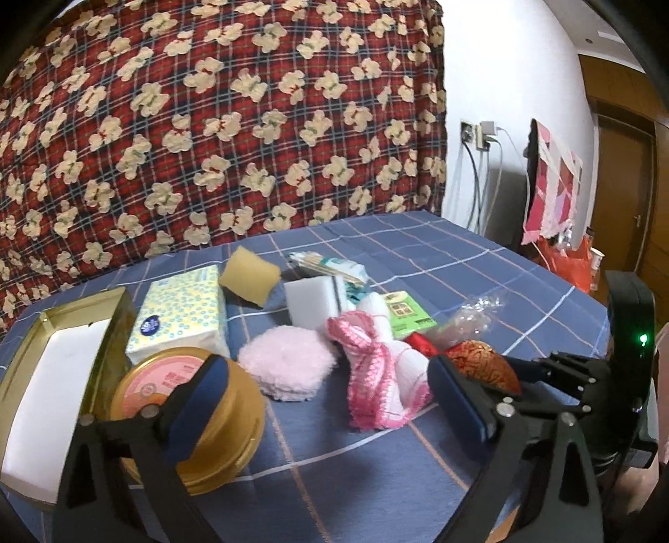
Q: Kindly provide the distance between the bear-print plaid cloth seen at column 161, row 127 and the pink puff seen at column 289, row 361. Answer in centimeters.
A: 46.0
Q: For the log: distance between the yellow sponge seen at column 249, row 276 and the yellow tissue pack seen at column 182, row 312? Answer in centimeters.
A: 9.3
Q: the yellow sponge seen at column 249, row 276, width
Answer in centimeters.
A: 5.9
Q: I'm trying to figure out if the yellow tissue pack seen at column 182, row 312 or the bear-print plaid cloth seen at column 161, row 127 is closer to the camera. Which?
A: yellow tissue pack
